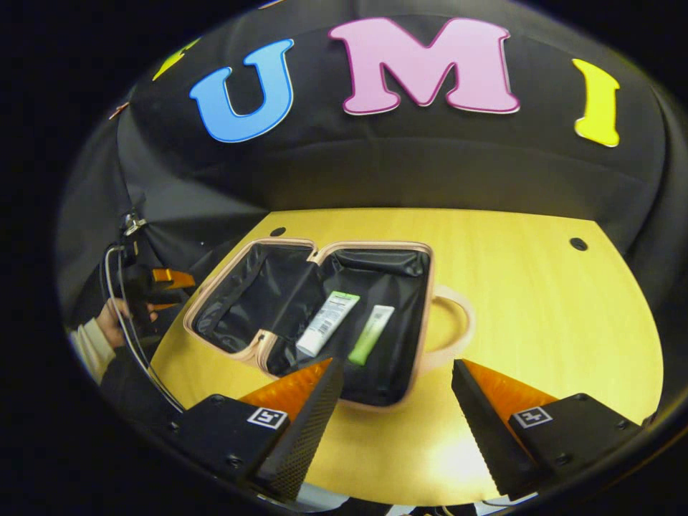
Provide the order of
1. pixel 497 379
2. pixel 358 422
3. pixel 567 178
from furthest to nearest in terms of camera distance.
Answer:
pixel 567 178
pixel 358 422
pixel 497 379

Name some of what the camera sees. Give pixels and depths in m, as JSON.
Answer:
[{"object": "green tube", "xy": [371, 333], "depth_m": 0.337}, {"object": "white tube", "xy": [327, 323], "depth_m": 0.363}, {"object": "suitcase", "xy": [390, 253], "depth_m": 0.431}]

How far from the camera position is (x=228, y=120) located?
420mm

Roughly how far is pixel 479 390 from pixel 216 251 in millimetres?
873

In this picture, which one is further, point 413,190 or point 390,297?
point 413,190

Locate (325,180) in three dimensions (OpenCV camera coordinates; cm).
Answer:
(-5.6, -23.1, 58.4)

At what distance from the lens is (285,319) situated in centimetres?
35.5

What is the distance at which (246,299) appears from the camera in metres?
0.433

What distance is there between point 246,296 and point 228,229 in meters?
0.388

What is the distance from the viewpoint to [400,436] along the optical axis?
209mm

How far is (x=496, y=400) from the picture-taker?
7.0cm

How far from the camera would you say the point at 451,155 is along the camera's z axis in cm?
42.5

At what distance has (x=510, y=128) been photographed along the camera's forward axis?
0.314m

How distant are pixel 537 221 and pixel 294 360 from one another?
0.697 m

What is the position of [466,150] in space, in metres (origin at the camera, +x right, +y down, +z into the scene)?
(0.255, -0.274, 0.402)

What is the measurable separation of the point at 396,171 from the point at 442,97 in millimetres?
238

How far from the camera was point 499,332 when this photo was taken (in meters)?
0.287

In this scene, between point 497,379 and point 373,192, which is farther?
point 373,192
